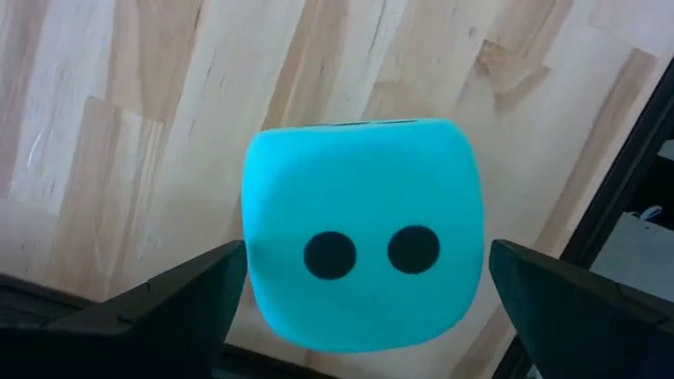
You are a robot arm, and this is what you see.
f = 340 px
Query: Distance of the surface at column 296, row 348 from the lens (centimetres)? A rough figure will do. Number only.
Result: 20
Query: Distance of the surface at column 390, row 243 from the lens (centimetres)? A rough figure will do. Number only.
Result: 10
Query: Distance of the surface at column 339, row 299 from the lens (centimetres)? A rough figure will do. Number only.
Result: 10
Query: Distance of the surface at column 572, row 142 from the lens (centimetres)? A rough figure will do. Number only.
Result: 18
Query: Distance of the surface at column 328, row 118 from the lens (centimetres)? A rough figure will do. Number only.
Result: 17
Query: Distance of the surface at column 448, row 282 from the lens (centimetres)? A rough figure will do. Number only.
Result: 11
